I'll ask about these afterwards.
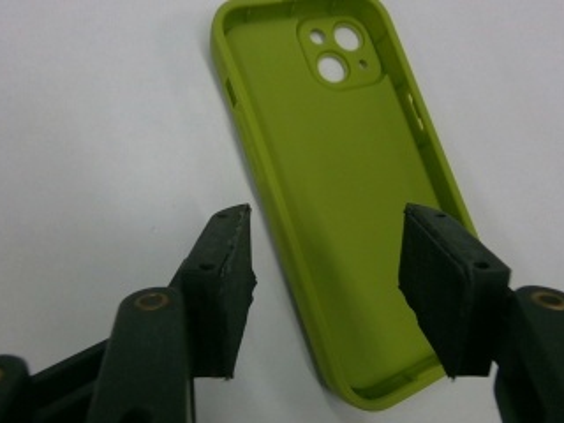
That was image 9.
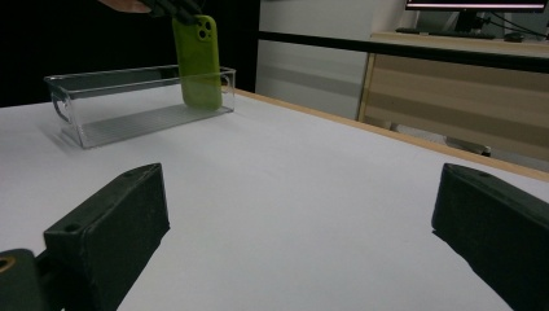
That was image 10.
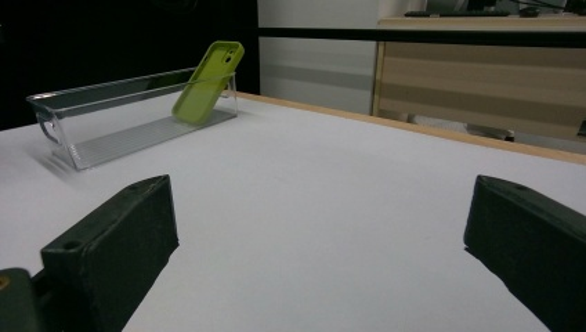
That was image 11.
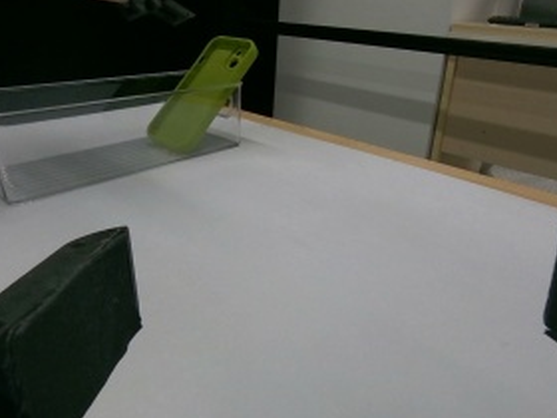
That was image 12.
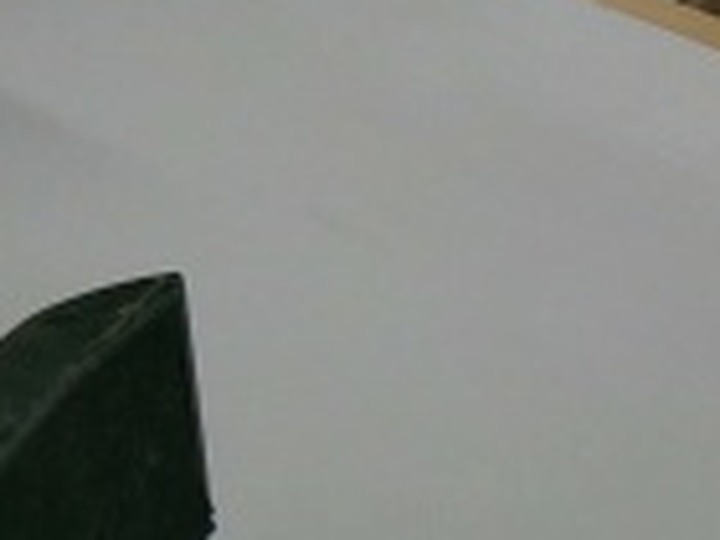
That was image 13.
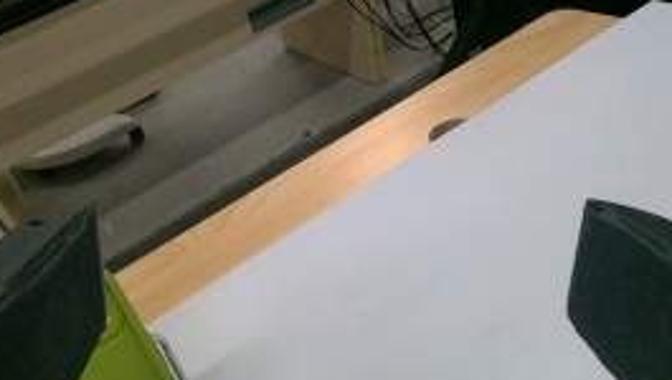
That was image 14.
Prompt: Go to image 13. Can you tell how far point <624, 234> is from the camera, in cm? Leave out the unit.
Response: 32.0

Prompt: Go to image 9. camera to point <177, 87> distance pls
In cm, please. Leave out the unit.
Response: 14.1

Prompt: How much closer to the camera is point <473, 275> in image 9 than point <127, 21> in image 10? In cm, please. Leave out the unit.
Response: 103.3

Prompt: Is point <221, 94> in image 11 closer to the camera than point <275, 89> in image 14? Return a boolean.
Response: True

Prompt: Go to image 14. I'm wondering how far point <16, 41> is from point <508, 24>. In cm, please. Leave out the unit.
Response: 120.7

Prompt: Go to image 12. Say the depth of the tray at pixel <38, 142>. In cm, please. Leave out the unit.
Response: 35.8

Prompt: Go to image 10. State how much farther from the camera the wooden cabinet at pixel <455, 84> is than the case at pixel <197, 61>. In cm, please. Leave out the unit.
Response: 75.0

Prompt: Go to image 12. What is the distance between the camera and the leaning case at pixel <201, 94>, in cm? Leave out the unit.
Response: 45.9

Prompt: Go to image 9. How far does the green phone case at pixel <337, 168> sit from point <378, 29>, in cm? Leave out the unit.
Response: 6.6

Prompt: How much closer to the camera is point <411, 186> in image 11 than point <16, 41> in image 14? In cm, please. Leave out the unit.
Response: 83.6

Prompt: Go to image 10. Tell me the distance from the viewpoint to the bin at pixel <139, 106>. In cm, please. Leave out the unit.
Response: 38.1

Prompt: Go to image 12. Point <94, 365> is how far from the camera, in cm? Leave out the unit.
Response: 7.8

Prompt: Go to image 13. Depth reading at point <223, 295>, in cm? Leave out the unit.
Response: 28.2

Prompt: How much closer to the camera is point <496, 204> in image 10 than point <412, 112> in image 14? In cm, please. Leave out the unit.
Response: 46.7

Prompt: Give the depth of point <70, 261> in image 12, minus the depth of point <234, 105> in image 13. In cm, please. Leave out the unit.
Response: -28.8

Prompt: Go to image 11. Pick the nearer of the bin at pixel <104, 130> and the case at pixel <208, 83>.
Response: bin

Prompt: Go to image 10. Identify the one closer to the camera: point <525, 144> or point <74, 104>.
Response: point <74, 104>

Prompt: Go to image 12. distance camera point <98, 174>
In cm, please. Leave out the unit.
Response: 40.5

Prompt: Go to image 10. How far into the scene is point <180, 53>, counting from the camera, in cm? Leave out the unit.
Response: 47.6

